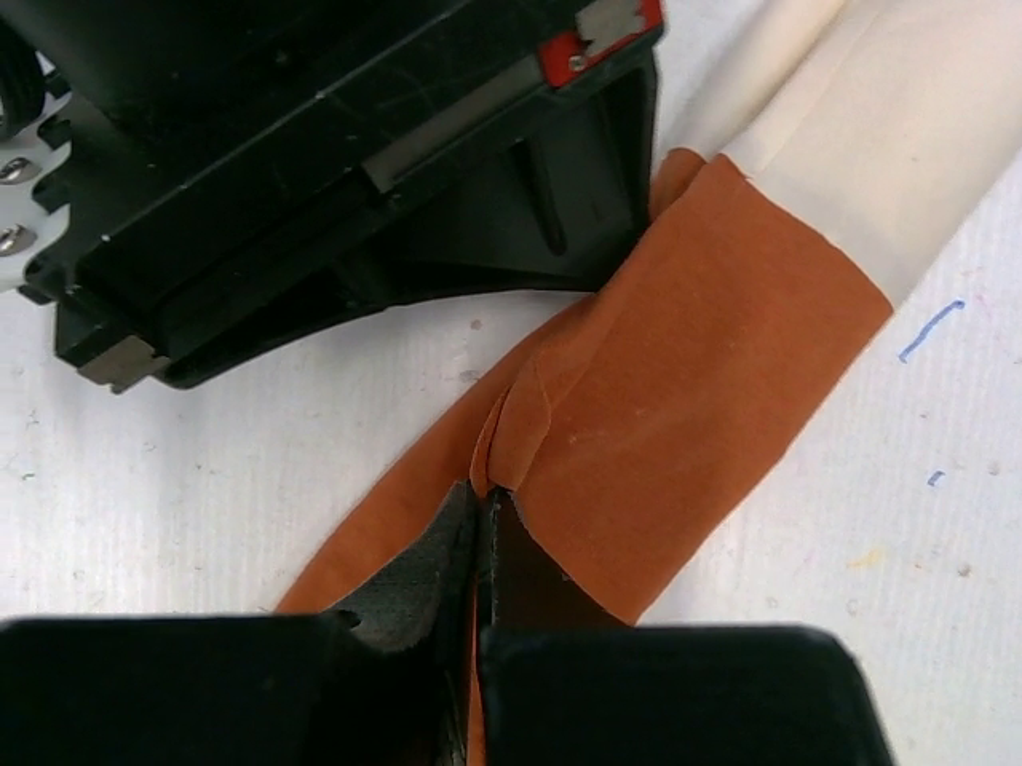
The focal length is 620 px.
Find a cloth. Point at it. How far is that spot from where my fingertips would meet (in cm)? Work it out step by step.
Where the fingertips would meet: at (486, 491), depth ≈ 14.8 cm
Cloth: at (856, 123), depth ≈ 17.1 cm
Forward = object depth − fingertip depth = 17.1 − 14.8 = 2.3 cm
Right of the fingertips ≈ 10.1 cm
Down from the fingertips ≈ -9.8 cm
Straight-line distance = √(forward² + right² + down²) = √(2.3² + 10.1² + (-9.8)²) = 14.3 cm
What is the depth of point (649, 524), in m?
0.17
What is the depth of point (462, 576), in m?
0.09
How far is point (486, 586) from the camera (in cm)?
8.6
